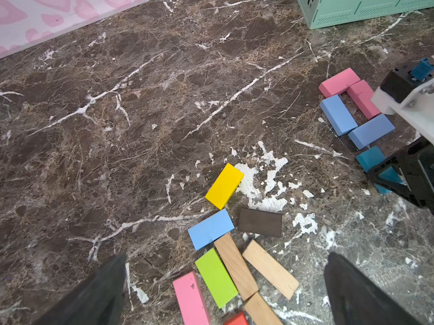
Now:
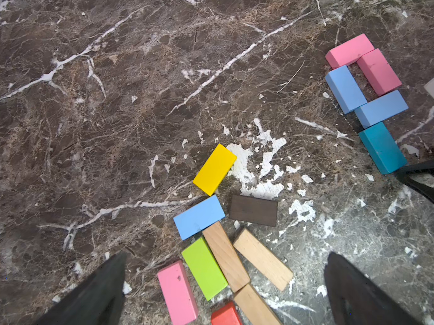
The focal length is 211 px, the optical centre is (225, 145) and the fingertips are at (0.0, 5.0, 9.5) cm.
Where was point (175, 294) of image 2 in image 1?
[189, 302]
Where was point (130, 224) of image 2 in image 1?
[148, 237]
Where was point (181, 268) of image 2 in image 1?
[194, 277]
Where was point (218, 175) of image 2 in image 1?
[227, 190]
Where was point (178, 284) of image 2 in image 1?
[191, 292]
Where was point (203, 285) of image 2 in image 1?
[215, 294]
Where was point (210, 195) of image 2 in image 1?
[220, 209]
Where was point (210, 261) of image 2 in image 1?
[221, 271]
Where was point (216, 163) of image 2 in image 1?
[226, 180]
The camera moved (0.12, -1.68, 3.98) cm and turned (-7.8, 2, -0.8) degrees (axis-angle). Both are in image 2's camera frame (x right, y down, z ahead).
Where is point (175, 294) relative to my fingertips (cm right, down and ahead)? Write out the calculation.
Same point in image 1: (189, 302)
Lens distortion: small
With the camera's turn undone = (189, 302) rotated by (7.8, -2, 0.8) degrees = (183, 262)
Disparity in y = 262 - 294 = -32 px
Pixels from centre = 262 - 145 = 117 px
Depth = (focal length · move down - pixels from centre · move ahead) / disparity = (211 · (-1.68) - 117 · 3.98) / (-32) = (-354.48 - 465.66) / (-32) = -820.14 / (-32) = 25.6 cm
Right of the camera ≈ -6.0 cm
Down from the camera ≈ 16.9 cm
From the fingertips = (right, down, depth) - fingertips = (-6.0, 16.9, 25.6) - (0.0, 5.0, 9.5) = (-6.0, 11.9, 16.1) cm
Between the fingers? no
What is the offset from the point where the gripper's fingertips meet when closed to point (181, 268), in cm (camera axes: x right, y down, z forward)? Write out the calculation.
Same point in image 1: (194, 277)
Lens distortion: small
With the camera's turn undone = (194, 277) rotated by (7.8, -2, 0.8) degrees = (187, 240)
Disparity in y = 240 - 268 = -28 px
Pixels from centre = 240 - 145 = 95 px
Depth = (focal length · move down - pixels from centre · move ahead) / disparity = (211 · (-1.68) - 95 · 3.98) / (-28) = (-354.48 - 378.1) / (-28) = -732.58 / (-28) = 26.2 cm
Right of the camera ≈ -5.4 cm
Down from the camera ≈ 14.3 cm
From the fingertips = (right, down, depth) - fingertips = (-5.4, 14.3, 26.2) - (0.0, 5.0, 9.5) = (-5.4, 9.3, 16.7) cm
Between the fingers? no
